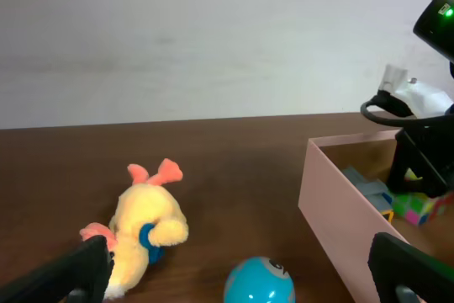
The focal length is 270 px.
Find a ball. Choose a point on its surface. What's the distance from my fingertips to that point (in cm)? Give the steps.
Where the fingertips would meet: pixel (240, 248), depth ≈ 9.5 cm
Ball: pixel (260, 282), depth ≈ 20.7 cm
Ahead = object depth − fingertip depth = 20.7 − 9.5 = 11.2 cm
Right of the fingertips ≈ 1.4 cm
Down from the fingertips ≈ 6.5 cm
Distance = √(ahead² + right² + down²) = √(11.2² + 1.4² + 6.5²) = 13.0 cm
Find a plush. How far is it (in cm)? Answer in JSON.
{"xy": [147, 223], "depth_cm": 26.8}
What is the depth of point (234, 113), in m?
0.64
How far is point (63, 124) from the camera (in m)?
0.58
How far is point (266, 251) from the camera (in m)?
0.30
